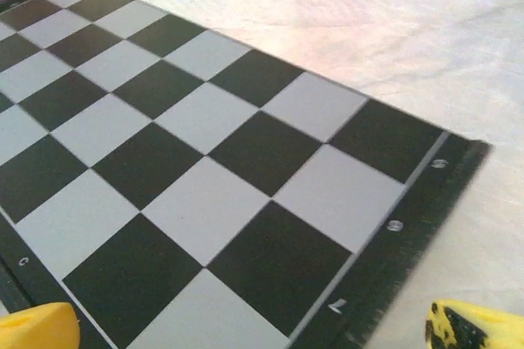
Measure the sideways offset of the chessboard seen at x=187, y=151 from the jaws. (Unit: cm) Answer in a sentence.

Lining my fingers up with the chessboard seen at x=187, y=151 takes a sideways move of 3.0 cm left.

in gripper-cam coordinates, is the chessboard seen at x=187, y=151 an up move or a down move? Answer in a sentence.

To be aimed dead at the chessboard seen at x=187, y=151, I should move in my camera view up.

Going 20 cm along the direction the fingers point: short of the chessboard seen at x=187, y=151 still? (Y/N)

N

